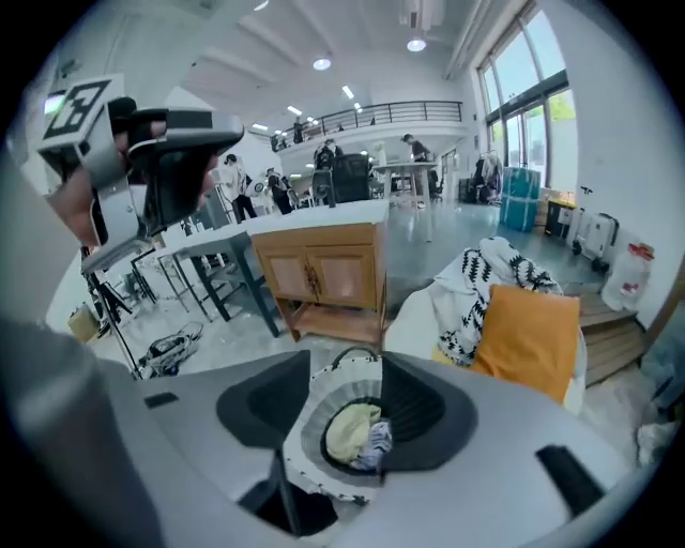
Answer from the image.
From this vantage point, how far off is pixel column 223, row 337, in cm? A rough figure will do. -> 111cm
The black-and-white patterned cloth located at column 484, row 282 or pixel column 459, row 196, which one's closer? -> The black-and-white patterned cloth located at column 484, row 282
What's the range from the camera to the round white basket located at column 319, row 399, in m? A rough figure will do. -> 0.47m
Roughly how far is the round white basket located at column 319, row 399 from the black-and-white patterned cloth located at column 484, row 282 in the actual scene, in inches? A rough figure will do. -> 32in
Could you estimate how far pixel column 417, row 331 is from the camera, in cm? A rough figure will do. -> 73cm
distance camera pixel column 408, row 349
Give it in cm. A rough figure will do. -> 66cm
